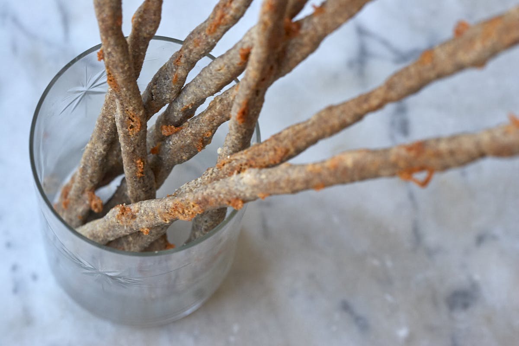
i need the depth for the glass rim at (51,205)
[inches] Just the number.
12
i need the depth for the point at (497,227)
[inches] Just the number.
15
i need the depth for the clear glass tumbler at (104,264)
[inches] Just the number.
12
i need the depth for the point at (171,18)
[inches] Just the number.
15
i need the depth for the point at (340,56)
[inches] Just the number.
15
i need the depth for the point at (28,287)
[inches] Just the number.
14
